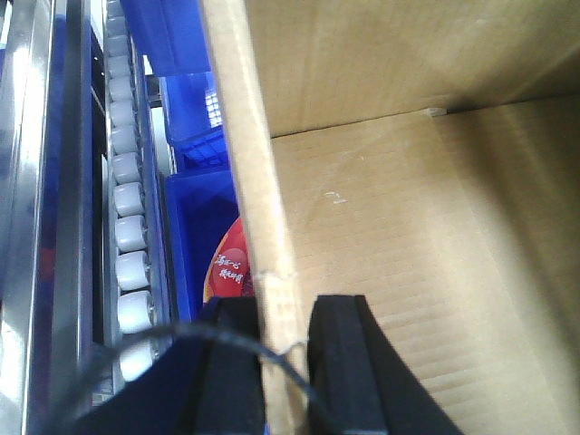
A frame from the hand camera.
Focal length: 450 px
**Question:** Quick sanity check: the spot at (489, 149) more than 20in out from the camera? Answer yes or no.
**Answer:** No.

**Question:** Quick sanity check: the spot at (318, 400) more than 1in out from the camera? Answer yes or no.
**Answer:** Yes.

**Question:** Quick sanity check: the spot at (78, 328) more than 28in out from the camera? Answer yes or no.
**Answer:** No.

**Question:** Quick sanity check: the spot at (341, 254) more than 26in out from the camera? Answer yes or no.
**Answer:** No.

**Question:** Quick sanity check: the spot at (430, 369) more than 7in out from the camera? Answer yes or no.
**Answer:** Yes.

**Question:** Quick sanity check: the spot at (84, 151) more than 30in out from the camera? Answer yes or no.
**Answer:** No.

